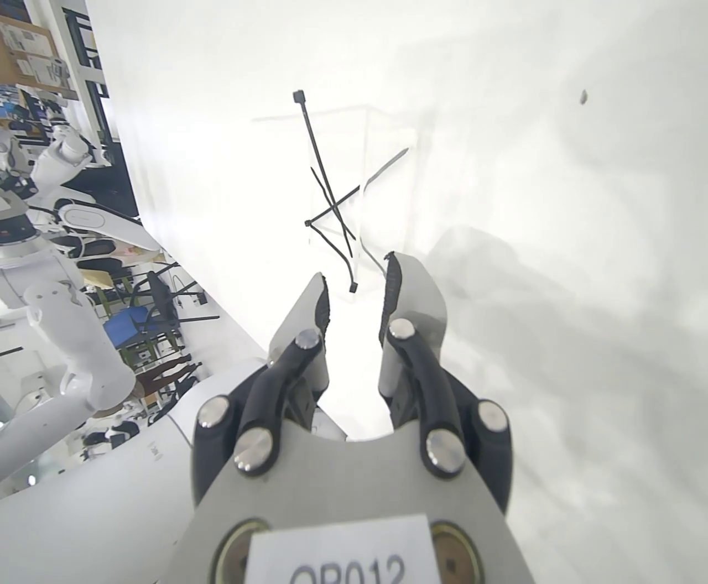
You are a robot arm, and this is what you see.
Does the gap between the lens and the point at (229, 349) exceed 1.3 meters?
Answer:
Yes
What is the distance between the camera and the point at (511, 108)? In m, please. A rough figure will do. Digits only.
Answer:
0.10
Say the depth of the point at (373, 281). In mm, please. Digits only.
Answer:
176
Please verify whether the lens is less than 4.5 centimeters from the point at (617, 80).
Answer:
No
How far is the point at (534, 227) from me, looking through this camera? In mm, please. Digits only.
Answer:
108
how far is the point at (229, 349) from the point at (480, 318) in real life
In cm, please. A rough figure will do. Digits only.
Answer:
329
